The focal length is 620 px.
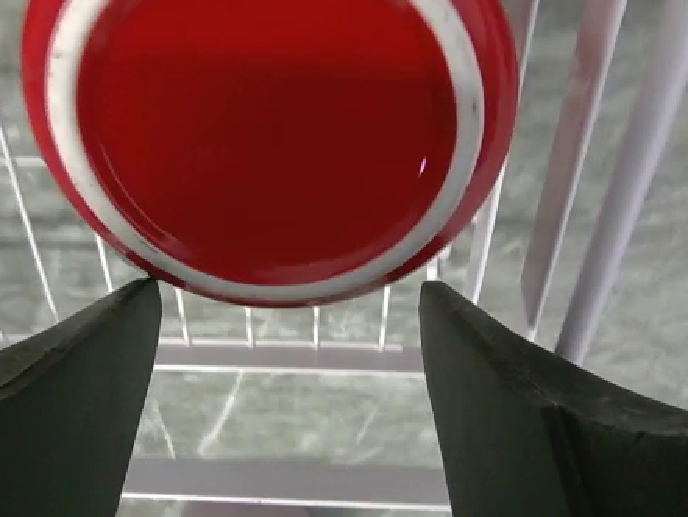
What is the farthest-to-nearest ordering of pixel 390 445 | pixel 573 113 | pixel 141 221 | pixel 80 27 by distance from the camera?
pixel 390 445 > pixel 573 113 > pixel 141 221 > pixel 80 27

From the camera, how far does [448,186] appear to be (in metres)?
0.12

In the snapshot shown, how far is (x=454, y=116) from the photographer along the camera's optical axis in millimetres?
109

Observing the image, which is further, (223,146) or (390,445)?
(390,445)

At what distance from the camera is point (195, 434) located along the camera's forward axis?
357mm

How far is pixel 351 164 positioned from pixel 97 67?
49 millimetres

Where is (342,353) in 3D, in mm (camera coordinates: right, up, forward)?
(-1, -47, 312)

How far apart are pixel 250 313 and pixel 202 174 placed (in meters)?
0.19

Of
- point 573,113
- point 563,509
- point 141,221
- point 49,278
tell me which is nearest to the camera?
point 563,509

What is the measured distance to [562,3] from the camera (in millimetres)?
209

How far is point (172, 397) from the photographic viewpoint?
337 millimetres

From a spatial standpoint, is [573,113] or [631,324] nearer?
[573,113]

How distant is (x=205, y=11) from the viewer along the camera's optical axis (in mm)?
98

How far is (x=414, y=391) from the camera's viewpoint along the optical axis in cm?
33.1

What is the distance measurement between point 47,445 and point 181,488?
0.12 meters

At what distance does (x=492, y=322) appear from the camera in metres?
0.12

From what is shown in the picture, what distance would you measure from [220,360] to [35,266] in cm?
10.0

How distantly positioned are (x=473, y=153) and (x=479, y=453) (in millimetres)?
52

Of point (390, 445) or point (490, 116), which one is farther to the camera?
point (390, 445)

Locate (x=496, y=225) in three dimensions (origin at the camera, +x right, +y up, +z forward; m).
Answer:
(0.065, 0.014, 0.265)

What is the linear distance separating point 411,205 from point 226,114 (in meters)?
0.04

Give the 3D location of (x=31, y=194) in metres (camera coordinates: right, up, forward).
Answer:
(-0.136, 0.028, 0.257)

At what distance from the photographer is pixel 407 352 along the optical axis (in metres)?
0.31
